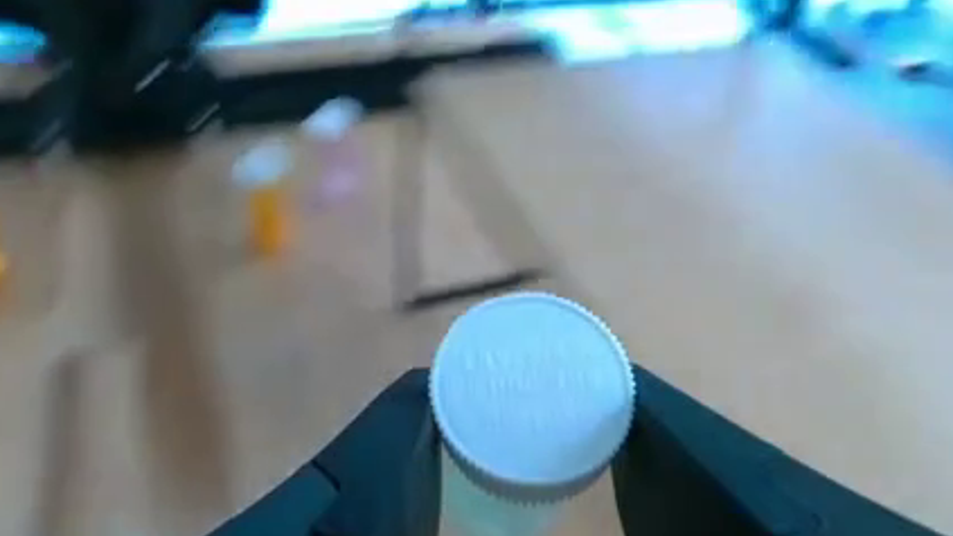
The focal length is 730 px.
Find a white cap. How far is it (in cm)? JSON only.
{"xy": [532, 390], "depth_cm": 8.9}
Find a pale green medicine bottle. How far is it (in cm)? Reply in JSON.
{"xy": [521, 456], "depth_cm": 8.6}
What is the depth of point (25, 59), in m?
0.646
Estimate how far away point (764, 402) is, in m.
0.201
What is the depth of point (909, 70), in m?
2.781
